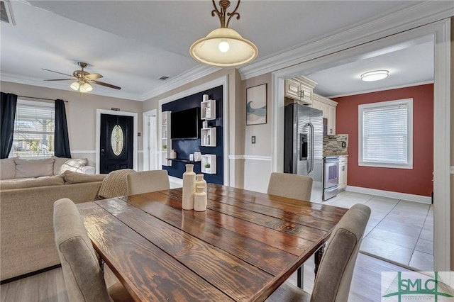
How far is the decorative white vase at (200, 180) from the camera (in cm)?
133.3
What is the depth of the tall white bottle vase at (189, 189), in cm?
132.2
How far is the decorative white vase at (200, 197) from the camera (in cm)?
130.0
